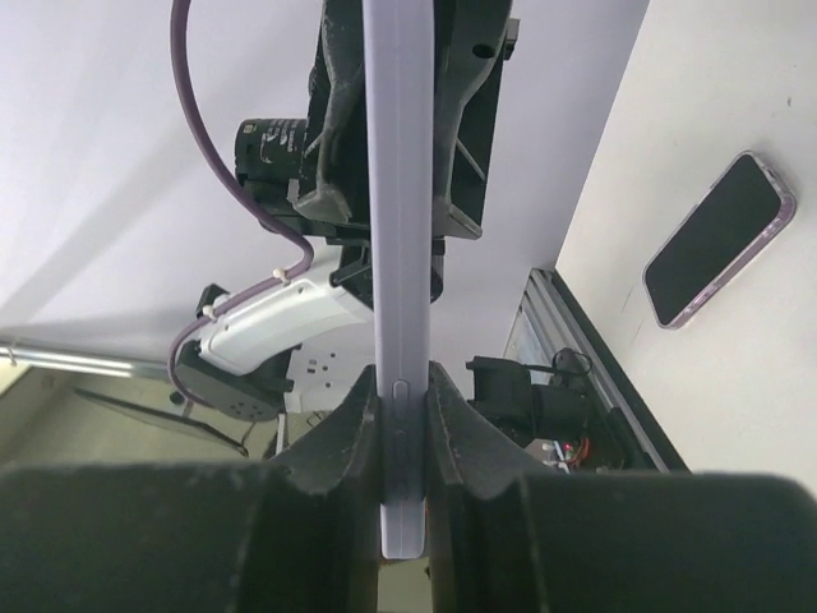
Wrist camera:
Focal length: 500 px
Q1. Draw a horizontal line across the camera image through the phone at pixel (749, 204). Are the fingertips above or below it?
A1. The fingertips appear below the phone at pixel (749, 204) in the camera image.

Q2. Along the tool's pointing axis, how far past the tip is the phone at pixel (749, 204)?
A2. Roughly 0.212 metres ahead of the tips.

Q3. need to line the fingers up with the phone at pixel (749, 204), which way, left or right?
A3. Right, judging by the image.

